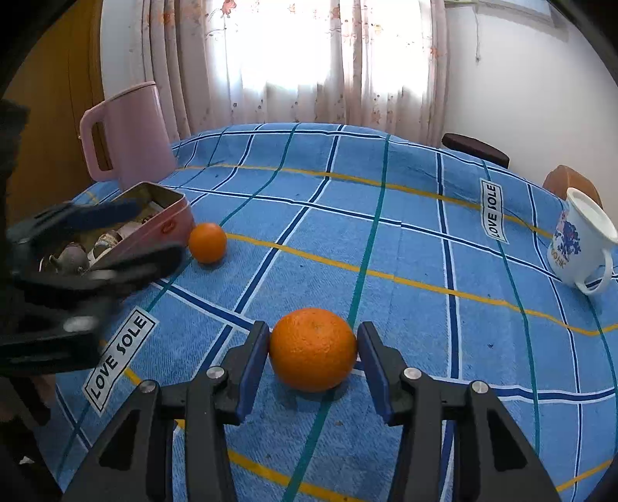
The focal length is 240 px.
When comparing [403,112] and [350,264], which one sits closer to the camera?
[350,264]

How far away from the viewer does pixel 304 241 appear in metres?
0.217

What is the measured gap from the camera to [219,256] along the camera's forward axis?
0.645ft

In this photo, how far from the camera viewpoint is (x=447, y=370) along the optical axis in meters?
0.121

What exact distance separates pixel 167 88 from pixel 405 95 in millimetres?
1679

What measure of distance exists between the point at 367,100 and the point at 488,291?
1561 mm

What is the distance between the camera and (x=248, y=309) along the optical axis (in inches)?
6.45

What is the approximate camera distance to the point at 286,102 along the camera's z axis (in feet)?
3.340

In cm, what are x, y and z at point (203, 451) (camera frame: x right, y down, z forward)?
(-2.7, 4.7, 4.1)

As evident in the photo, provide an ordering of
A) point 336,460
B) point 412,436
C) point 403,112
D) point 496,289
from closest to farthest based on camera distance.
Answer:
point 412,436, point 336,460, point 496,289, point 403,112

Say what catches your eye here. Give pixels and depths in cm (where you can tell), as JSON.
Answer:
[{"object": "open metal tin", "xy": [154, 216], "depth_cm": 17.8}, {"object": "white mug", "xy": [583, 243]}, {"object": "blue checked tablecloth", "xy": [406, 247], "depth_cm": 20.8}]

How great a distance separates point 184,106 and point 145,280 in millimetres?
1084

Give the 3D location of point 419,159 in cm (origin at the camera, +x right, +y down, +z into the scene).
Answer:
(14.5, -14.4, 27.3)

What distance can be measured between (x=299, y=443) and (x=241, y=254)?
0.524 ft

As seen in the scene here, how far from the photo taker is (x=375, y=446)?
9.5 cm

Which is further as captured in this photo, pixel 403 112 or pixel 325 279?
pixel 403 112

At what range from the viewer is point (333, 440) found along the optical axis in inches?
3.96

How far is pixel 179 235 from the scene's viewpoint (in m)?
0.208
